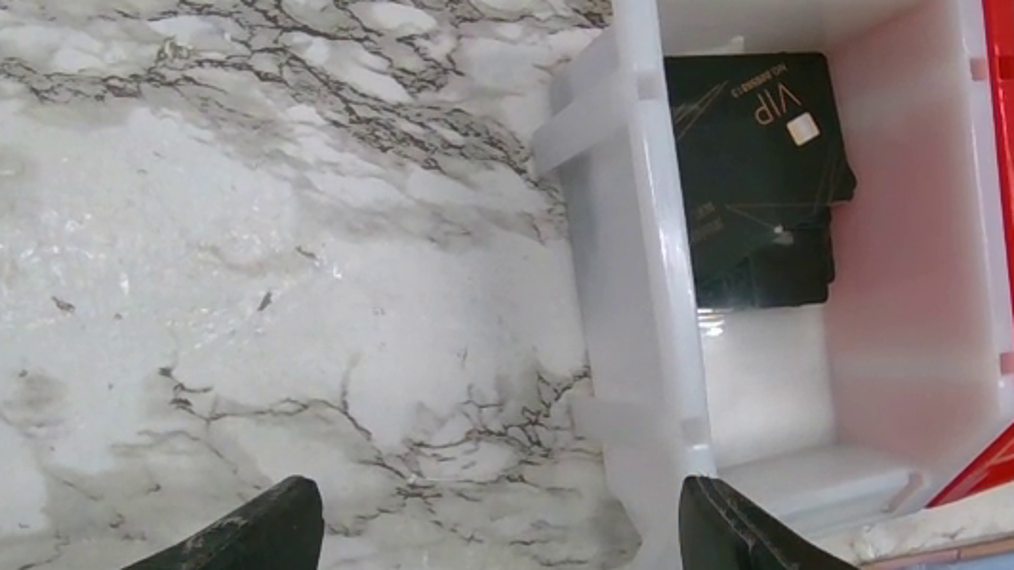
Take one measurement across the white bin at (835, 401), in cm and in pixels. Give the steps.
Real size ≈ 12.9 cm
Edge pixels: (579, 273), (1002, 231)
Apparent size = √((1002 − 579)² + (273 − 231)²) = 425 px
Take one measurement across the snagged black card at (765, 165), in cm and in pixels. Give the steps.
Real size ≈ 8.6 cm
Edge pixels: (751, 56), (784, 306)
Apparent size = √((784 − 751)² + (306 − 56)²) = 252 px
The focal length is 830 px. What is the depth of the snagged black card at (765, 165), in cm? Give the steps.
Distance = focal length × real size ÷ apparent size = 830 × 8.6 ÷ 252 = 28.3 cm
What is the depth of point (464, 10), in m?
0.270
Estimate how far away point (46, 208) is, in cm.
23.2
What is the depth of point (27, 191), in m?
0.231
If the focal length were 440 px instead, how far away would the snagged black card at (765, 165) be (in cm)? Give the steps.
Distance = focal length × real size ÷ apparent size = 440 × 8.6 ÷ 252 = 15.0 cm
